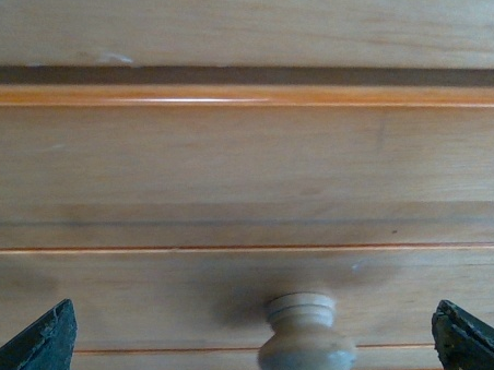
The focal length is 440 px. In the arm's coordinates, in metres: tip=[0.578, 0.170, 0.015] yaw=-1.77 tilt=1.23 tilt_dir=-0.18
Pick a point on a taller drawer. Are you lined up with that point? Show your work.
Taller drawer: pixel (188, 273)
Going straight down, the gripper lands at: (244, 311)
Offset right in the image ≈ -0.014 m
Offset up in the image ≈ 0.006 m
Image right, in the arm's axes = (cos(yaw), sin(yaw)) = (cos(-1.77), sin(-1.77)) = (-0.198, -0.980)
Image up, in the arm's axes = (-sin(yaw), cos(yaw)) = (0.980, -0.198)
Move = offset right * image right + offset up * image up = -0.014 * (-0.198, -0.980) + 0.006 * (0.980, -0.198) = (0.009, 0.013) m
New position = tip + move = (0.578, 0.170) + (0.009, 0.013) = (0.587, 0.183) m
Length of the move = sqrt(0.009^2 + 0.013^2) = 0.016 m
Lined up (within 0.02 m)? 0.016 < 0.02, so yes
